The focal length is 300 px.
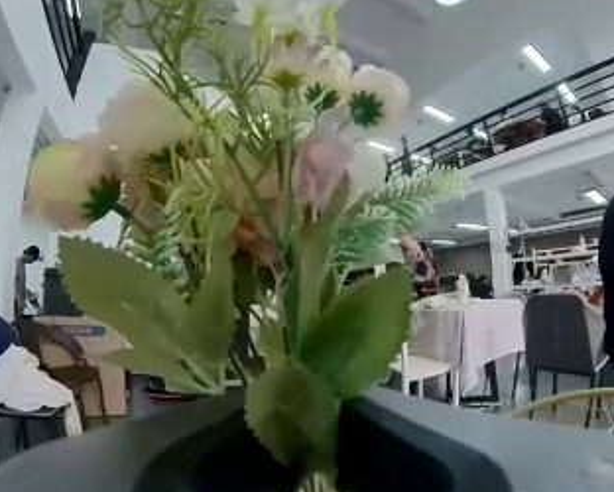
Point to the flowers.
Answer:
(250,184)

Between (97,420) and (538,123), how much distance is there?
22.389 feet

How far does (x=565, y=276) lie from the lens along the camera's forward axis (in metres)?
3.45

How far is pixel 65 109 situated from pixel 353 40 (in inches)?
227.06

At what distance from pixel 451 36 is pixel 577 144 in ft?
12.02

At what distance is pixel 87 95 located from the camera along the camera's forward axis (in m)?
2.67

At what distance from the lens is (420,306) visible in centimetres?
183.4

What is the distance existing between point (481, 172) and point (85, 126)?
565.6cm

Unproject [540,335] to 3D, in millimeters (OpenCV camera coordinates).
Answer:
(1228, 484, 1298)

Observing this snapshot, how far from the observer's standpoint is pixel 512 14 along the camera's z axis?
4158 mm

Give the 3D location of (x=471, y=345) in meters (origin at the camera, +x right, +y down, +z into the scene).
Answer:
(0.913, 0.562, 1.493)

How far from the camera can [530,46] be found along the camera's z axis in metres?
4.71

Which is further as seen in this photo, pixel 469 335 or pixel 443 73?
pixel 443 73

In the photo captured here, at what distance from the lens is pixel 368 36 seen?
5596mm

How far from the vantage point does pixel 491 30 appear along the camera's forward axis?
4653 mm

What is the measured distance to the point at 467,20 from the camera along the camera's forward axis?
183.72 inches

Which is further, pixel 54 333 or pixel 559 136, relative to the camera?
pixel 559 136

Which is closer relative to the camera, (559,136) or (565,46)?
(559,136)
